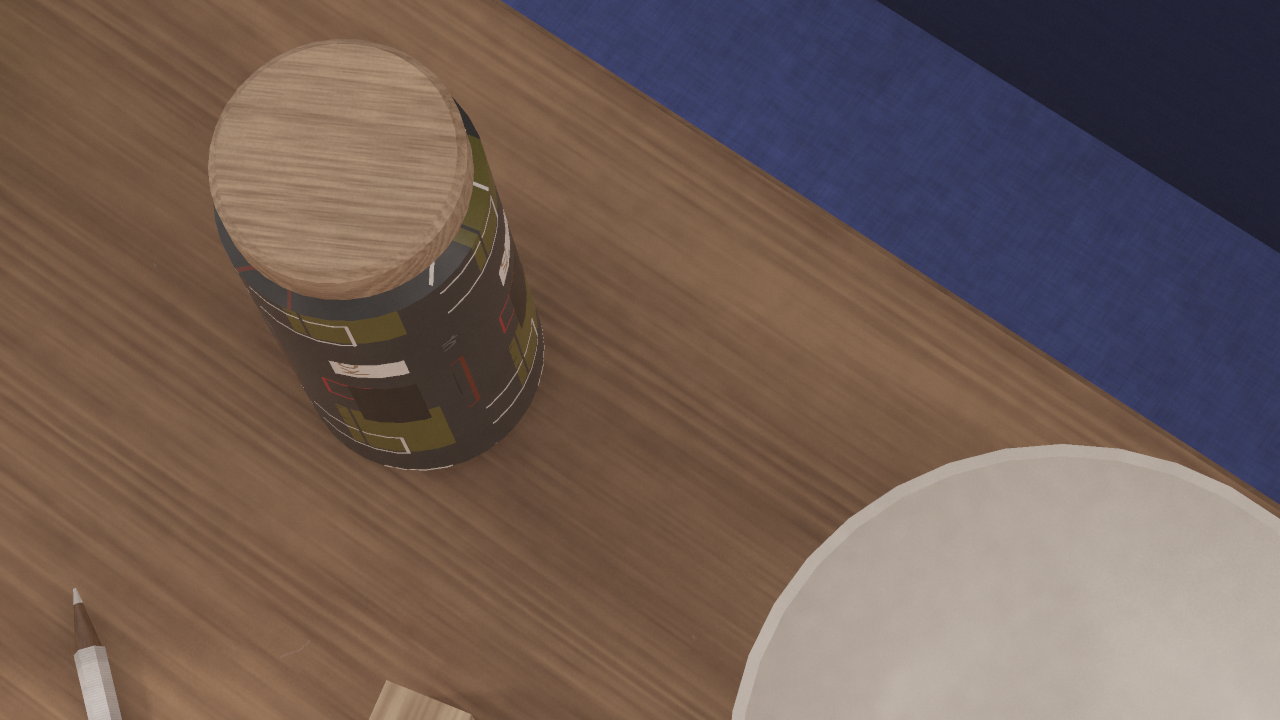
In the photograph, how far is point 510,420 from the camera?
0.860 m

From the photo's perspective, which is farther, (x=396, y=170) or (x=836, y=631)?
(x=836, y=631)

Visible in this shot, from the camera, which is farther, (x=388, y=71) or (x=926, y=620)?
(x=926, y=620)

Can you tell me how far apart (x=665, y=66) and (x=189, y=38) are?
67.0 cm

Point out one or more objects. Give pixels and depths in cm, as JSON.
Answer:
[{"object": "jar", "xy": [378, 251], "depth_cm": 73.5}]

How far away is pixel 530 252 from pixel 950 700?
0.520ft

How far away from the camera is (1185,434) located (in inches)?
58.94

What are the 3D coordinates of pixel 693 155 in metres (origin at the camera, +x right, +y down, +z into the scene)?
(0.014, -0.053, 0.892)

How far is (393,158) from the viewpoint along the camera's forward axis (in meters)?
0.741

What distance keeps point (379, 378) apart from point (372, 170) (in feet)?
0.223

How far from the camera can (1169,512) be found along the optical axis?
0.816 metres

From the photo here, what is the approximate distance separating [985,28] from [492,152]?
652mm

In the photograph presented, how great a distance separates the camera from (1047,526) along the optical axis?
82.7cm

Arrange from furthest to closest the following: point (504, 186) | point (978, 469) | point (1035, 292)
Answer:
point (1035, 292), point (504, 186), point (978, 469)

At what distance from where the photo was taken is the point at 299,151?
744 millimetres

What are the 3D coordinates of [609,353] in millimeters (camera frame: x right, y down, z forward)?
(-8, -2, 877)

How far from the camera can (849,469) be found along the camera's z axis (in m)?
0.863

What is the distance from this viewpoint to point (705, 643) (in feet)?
2.795
